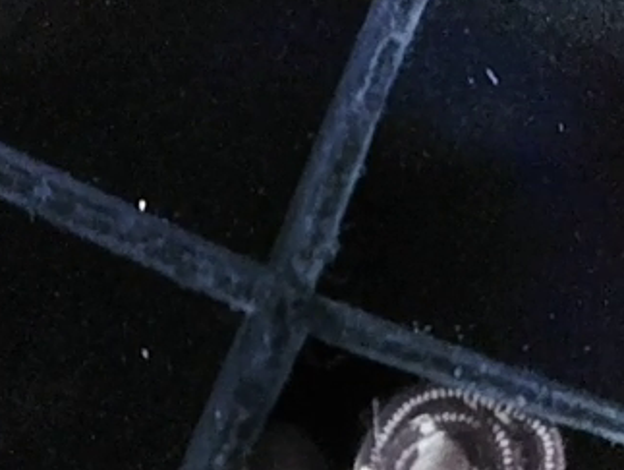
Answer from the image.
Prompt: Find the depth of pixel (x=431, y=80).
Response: Pixel (x=431, y=80) sits 13.8 centimeters from the camera.

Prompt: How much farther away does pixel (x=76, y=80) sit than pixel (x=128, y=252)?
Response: The front-to-back separation from pixel (x=128, y=252) back to pixel (x=76, y=80) is 4.7 centimeters.

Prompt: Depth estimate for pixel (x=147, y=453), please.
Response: In camera coordinates, pixel (x=147, y=453) has a depth of 13.3 centimeters.

